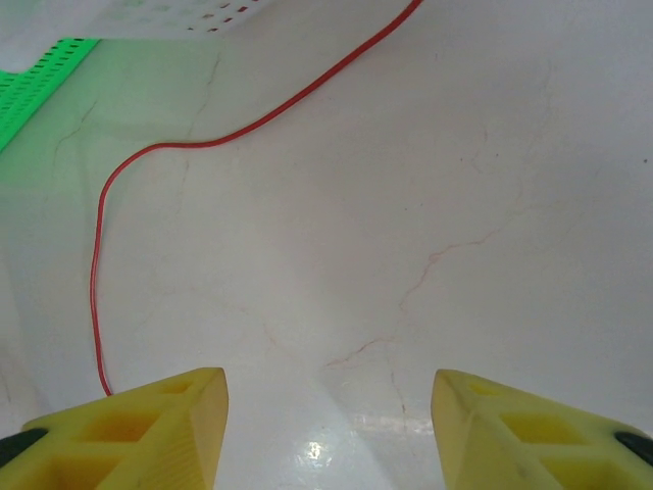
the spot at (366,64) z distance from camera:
0.185 meters
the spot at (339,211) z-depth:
0.201 meters
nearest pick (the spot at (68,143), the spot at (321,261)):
The spot at (321,261)
